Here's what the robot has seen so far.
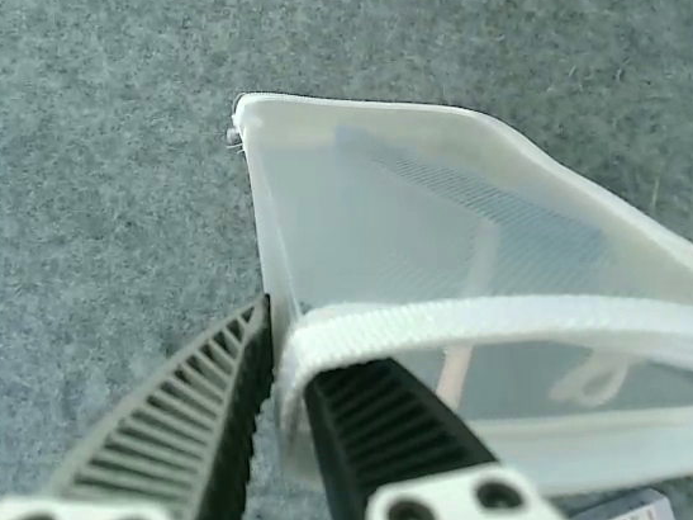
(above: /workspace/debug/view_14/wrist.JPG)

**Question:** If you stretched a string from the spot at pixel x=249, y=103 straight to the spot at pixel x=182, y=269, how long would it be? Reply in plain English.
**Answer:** My estimate is 86 mm.

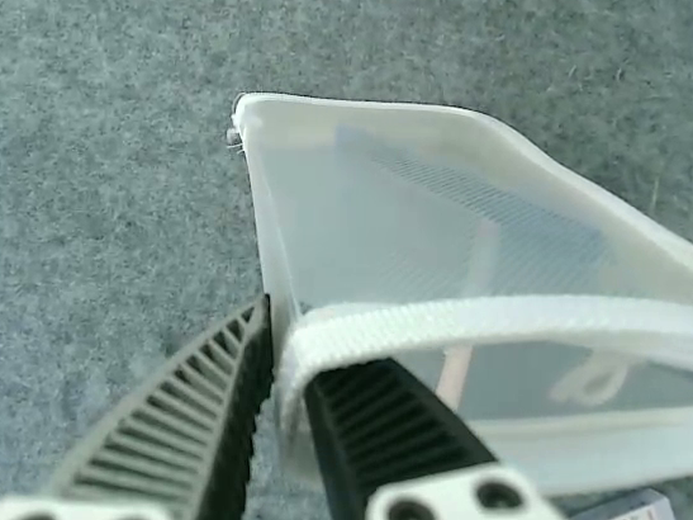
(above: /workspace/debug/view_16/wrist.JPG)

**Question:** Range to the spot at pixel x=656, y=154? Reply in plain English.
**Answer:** 296 mm, roughly.

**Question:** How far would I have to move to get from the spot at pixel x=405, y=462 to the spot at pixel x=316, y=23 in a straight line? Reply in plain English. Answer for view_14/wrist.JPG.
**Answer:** Close to 246 mm.

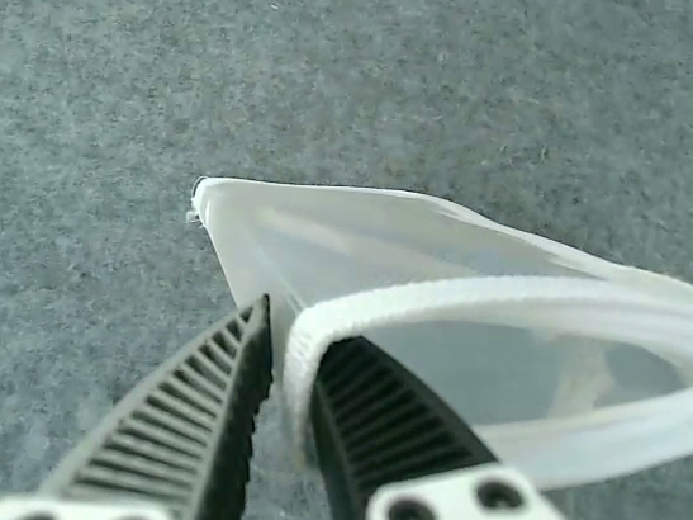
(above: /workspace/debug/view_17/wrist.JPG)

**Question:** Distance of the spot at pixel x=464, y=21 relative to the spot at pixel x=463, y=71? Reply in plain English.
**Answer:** About 33 mm apart.

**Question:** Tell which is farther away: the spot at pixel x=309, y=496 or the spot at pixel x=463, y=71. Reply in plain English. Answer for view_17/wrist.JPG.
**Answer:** The more distant is the spot at pixel x=463, y=71.

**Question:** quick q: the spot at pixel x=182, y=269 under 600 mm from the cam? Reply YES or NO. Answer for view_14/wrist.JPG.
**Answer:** YES

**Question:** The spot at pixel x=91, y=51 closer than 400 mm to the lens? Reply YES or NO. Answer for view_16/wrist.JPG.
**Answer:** YES

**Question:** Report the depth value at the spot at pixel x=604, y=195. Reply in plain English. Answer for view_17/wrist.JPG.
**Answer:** Around 332 mm.

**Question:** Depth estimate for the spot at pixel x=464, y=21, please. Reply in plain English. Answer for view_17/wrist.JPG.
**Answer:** 342 mm from the camera.

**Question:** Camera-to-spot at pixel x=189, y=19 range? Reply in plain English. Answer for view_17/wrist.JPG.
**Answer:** 314 mm from the camera.

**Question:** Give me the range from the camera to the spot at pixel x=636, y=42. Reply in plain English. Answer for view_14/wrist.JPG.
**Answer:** Depth: 298 mm.

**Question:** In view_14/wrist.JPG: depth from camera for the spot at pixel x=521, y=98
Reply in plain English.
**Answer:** Looks like 291 mm.

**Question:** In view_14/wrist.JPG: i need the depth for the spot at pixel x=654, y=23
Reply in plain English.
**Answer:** Around 299 mm.

